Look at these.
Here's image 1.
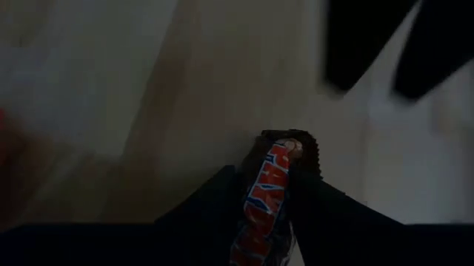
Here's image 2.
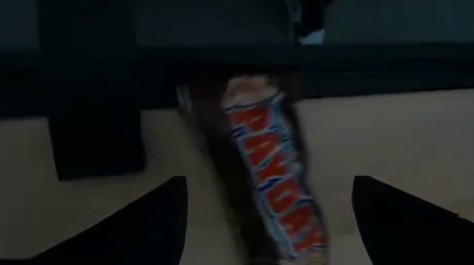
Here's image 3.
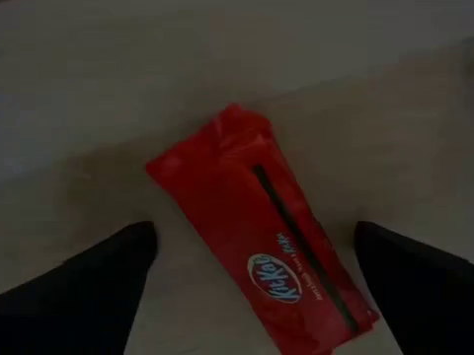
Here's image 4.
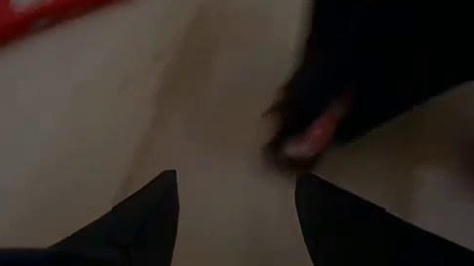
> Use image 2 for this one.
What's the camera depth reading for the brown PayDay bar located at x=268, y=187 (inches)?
4.7 inches
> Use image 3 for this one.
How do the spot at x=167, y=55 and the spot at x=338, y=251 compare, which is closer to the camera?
The spot at x=167, y=55
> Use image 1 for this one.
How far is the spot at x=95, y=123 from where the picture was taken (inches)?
3.9 inches
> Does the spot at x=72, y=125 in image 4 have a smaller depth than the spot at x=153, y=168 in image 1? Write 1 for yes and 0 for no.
0
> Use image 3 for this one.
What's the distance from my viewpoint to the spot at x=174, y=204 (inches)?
4.1 inches
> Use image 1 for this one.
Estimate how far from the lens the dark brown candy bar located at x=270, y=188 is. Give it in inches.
3.7 inches
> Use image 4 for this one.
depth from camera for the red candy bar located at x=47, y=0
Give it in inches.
6.6 inches
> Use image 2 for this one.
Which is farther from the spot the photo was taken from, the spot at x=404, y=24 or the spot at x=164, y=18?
The spot at x=404, y=24
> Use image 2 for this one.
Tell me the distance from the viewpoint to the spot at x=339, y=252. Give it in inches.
5.4 inches
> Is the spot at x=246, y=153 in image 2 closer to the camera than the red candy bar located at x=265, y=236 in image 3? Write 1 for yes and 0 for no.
0
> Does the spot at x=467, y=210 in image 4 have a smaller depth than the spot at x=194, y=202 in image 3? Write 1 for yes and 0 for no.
0
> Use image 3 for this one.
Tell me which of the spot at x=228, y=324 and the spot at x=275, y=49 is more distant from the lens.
The spot at x=228, y=324
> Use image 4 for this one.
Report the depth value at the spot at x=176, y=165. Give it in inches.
6.0 inches
